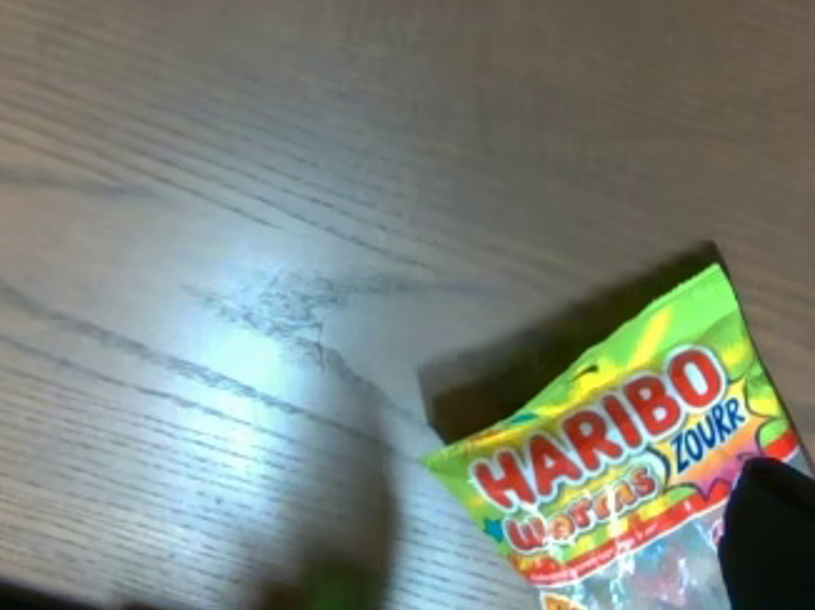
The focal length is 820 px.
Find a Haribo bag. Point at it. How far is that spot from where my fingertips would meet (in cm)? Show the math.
Where the fingertips would meet: pixel (334, 498), depth ~ 9.5 cm
Haribo bag: pixel (596, 481), depth ~ 32.5 cm
Ahead = object depth - fingertip depth = 32.5 - 9.5 = 23.0 cm
Right of the fingertips ~ 10.3 cm
Down from the fingertips ~ 7.4 cm
Total distance = sqrt(ahead**2 + right**2 + down**2) = sqrt(23.0**2 + 10.3**2 + 7.4**2) = 26.3 cm
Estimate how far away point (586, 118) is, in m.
0.324
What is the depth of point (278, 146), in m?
0.334
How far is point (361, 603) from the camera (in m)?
0.373
